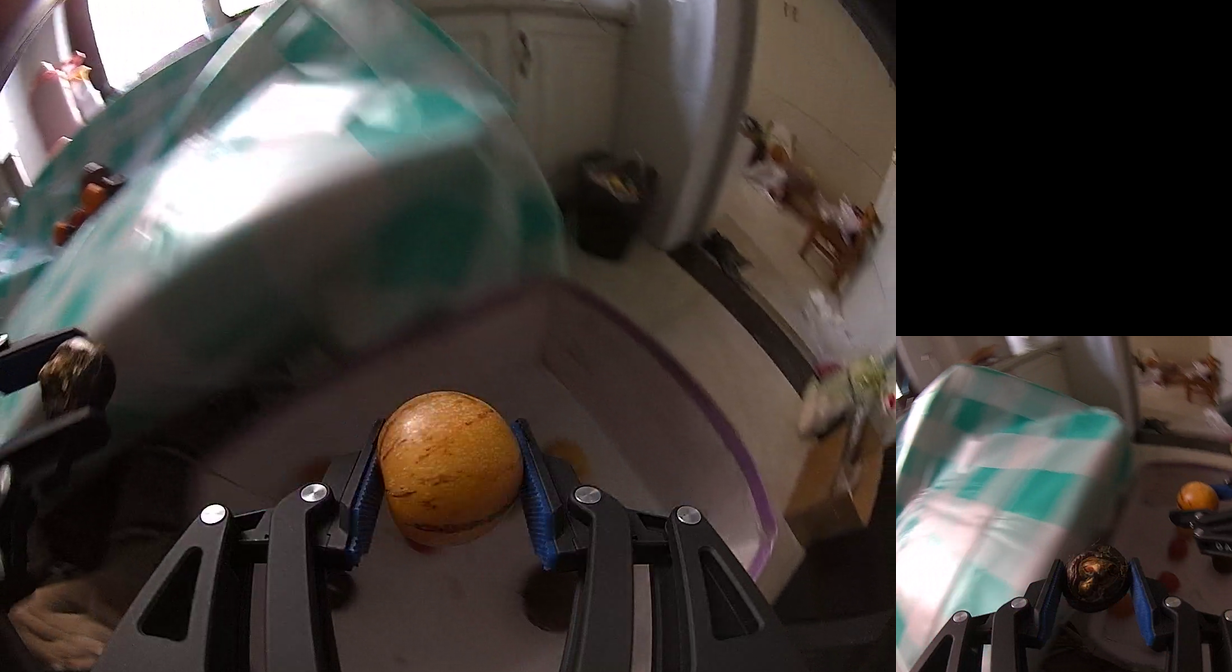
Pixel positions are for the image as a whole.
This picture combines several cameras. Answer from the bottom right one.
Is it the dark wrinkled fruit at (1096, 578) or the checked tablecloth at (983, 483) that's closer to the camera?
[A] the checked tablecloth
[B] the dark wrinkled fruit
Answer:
[B]
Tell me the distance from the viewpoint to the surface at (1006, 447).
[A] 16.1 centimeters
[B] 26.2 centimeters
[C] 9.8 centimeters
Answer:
[B]
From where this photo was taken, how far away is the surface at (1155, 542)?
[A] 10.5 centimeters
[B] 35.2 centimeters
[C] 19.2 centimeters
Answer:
[B]
